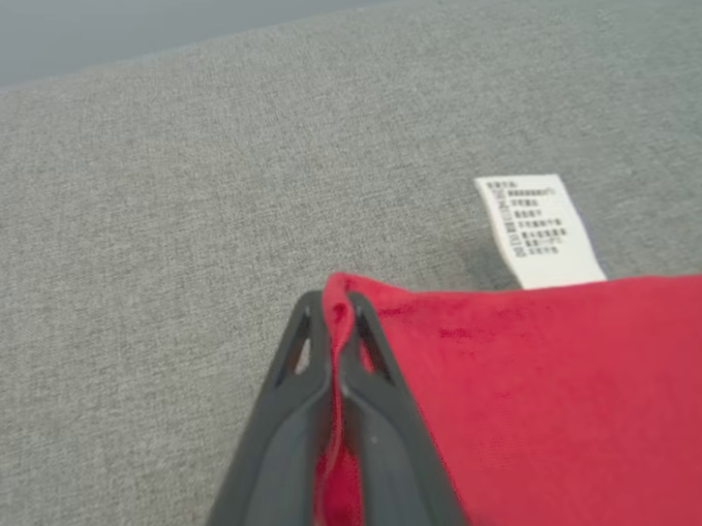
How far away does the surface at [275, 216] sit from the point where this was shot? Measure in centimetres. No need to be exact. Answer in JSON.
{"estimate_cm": 17}
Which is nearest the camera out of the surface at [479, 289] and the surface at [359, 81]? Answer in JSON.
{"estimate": "surface at [479, 289]"}
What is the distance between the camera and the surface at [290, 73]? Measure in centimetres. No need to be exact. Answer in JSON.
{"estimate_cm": 22}
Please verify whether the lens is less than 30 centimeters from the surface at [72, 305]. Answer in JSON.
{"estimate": true}
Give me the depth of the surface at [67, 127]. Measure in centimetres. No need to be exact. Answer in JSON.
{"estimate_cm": 21}
